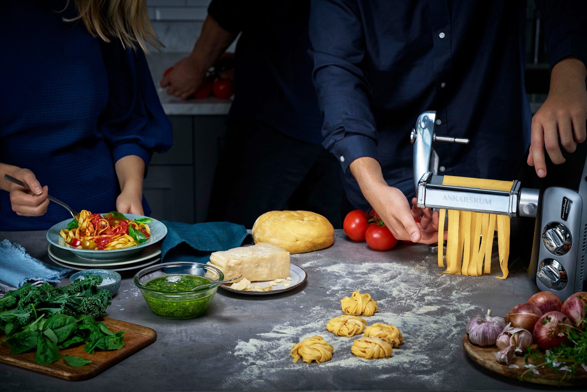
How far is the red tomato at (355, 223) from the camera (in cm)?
170.6
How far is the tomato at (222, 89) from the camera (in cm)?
330.3
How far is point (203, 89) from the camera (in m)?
3.348
